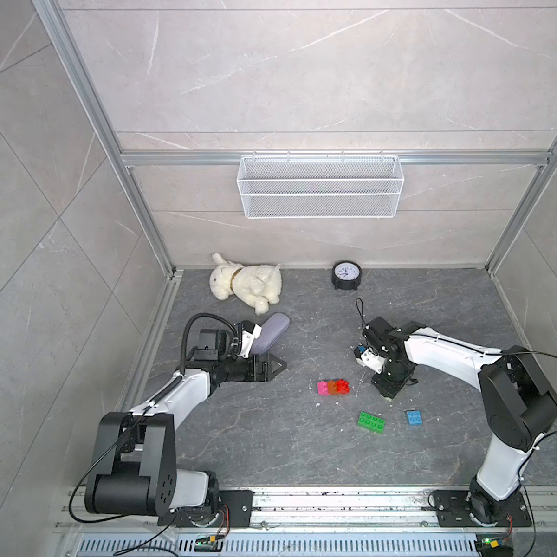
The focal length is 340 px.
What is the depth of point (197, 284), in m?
1.189
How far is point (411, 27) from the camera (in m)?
0.720
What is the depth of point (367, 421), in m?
0.861
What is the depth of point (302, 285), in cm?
118.1
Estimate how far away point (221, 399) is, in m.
0.919
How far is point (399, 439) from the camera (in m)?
0.848
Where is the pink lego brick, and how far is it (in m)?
(322, 388), 0.903 m
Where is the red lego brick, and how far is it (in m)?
(342, 386), 0.908 m
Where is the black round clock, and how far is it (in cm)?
(346, 275), 117.4 cm
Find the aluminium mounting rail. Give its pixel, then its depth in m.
(290, 522), 0.744 m
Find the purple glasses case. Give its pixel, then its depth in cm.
(273, 325), 103.7 cm
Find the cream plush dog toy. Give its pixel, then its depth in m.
(258, 286), 1.032 m
